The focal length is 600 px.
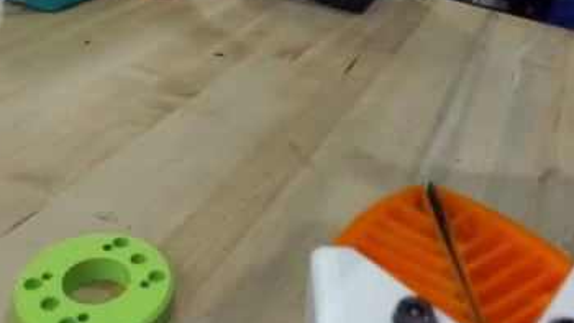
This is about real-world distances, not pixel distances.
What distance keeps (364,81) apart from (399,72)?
6.0 centimetres

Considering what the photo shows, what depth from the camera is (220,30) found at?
0.78 m

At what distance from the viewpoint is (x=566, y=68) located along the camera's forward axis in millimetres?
812

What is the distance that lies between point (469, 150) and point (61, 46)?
466 millimetres

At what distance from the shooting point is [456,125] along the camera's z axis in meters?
0.64

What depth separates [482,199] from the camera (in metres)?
0.53

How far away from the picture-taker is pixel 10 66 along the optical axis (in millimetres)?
629

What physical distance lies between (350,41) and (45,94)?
0.40m

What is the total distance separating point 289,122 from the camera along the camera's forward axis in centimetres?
60.4

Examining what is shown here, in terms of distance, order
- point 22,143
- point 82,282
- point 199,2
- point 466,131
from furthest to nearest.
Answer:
point 199,2, point 466,131, point 22,143, point 82,282

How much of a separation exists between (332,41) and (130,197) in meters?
0.41

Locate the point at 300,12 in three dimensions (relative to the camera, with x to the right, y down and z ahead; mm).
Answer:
(20, -215, 867)

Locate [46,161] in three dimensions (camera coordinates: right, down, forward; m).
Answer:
(-0.202, 0.000, 0.501)

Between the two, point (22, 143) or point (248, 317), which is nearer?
point (248, 317)

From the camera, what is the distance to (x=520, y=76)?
772mm

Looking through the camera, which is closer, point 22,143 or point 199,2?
point 22,143

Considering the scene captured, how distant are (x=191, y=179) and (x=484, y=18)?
629 mm

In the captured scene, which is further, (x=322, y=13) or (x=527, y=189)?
(x=322, y=13)

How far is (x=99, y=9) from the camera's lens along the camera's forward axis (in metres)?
0.79

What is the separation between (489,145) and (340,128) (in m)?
0.16

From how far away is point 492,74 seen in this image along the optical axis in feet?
2.51

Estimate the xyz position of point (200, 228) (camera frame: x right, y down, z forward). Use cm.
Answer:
(-6.6, 5.1, 45.4)

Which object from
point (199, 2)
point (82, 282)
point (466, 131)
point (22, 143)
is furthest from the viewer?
point (199, 2)
